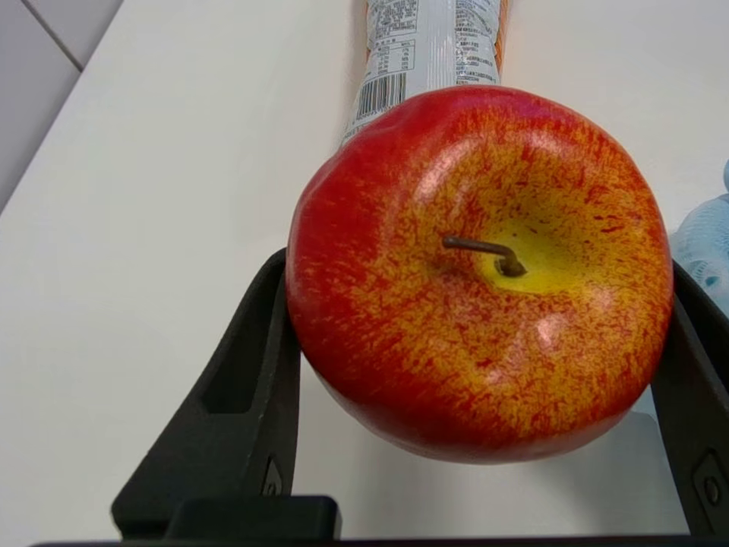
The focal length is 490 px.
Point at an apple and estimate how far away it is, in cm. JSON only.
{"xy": [477, 273], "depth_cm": 8.4}
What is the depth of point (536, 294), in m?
0.085
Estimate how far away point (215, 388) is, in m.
0.080
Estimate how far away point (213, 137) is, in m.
0.284
